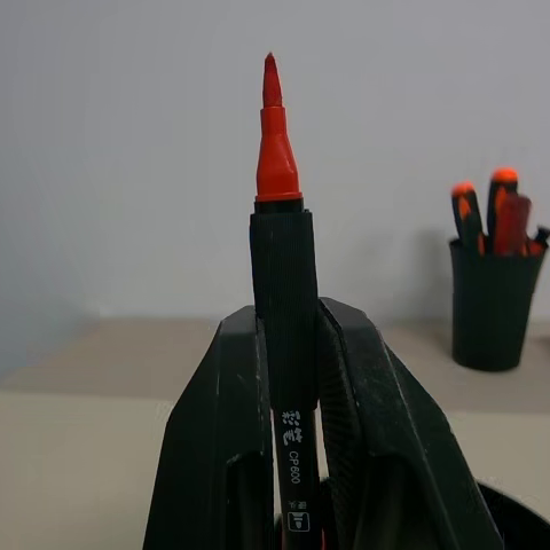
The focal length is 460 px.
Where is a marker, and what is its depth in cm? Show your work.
Pixel: (281, 228)
Endpoints: (255, 304), (317, 300)
Apparent size = √((317 - 255)² + (304 - 300)²) = 62 px
Physical size ≈ 1.3 cm
Depth = focal length × physical size / apparent size = 460 × 1.3 / 62 = 9.6 cm
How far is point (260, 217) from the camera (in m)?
0.097
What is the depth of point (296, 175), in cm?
9.8
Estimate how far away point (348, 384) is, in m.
0.068
